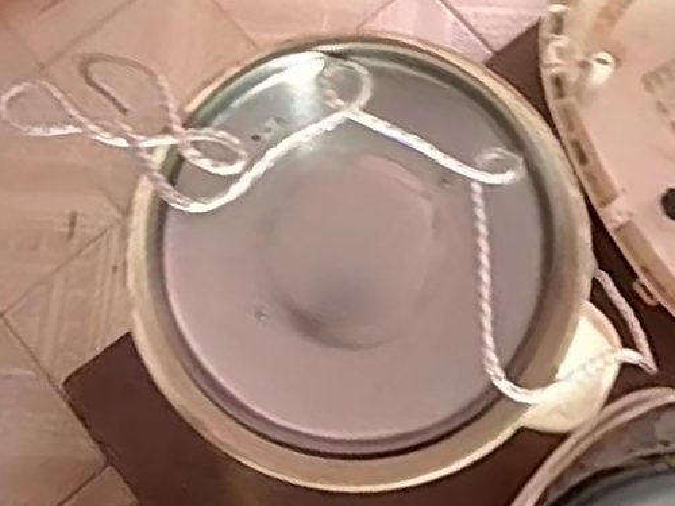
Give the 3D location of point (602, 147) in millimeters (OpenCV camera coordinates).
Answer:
(190, -75, 662)

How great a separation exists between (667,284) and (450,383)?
18.1 cm

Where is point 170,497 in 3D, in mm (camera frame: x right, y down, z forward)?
(-118, 173, 677)

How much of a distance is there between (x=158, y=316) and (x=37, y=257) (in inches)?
40.34

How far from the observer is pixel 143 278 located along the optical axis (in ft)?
1.627

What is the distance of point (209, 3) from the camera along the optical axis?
1.526 metres

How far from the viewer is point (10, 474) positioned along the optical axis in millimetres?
1380

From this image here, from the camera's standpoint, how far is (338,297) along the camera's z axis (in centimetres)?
54.2

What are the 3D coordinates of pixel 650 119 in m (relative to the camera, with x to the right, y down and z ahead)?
(0.229, -0.098, 0.675)

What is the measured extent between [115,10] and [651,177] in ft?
3.572

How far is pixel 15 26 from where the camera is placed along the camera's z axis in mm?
1490

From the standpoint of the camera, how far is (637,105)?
2.211 ft

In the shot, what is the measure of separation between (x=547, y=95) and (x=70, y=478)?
3.310 feet

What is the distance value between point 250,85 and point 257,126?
2.3 cm

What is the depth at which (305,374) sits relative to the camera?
539 mm

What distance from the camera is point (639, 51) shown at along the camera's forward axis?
0.680 metres

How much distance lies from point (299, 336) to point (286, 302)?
0.068ft

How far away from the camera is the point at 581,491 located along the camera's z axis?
0.567m
